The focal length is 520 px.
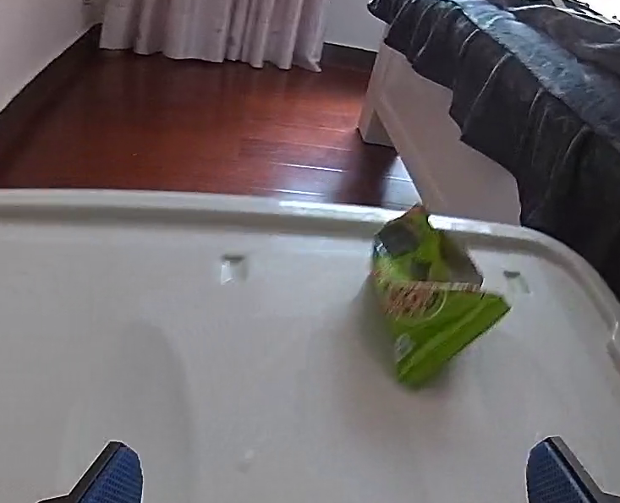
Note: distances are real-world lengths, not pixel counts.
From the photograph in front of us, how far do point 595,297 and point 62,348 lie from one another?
0.41 metres

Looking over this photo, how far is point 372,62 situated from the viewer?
1.99 meters

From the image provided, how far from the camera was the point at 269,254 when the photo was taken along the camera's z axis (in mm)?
365

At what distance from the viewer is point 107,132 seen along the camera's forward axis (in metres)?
1.28

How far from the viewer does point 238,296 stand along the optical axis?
1.077ft

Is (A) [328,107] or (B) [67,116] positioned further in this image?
(A) [328,107]

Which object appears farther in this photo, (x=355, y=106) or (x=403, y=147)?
(x=355, y=106)

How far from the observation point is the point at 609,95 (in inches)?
19.02

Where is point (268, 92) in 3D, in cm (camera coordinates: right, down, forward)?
(-13.7, -51.8, 163.8)

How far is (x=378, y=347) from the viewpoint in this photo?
31.5 centimetres

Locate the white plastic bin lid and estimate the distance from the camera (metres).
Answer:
(182,404), 0.256 metres

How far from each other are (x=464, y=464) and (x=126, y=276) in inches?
9.22

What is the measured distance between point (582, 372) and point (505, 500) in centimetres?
13.8

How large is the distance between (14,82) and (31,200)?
1.01 m

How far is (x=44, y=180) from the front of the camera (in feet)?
3.48

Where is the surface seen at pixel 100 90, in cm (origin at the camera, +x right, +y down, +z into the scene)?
(-64.6, -50.7, 147.0)

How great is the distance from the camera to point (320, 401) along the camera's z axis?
10.84 inches

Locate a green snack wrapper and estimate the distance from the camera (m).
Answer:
(429, 313), 0.300 m

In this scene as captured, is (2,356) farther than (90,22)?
No
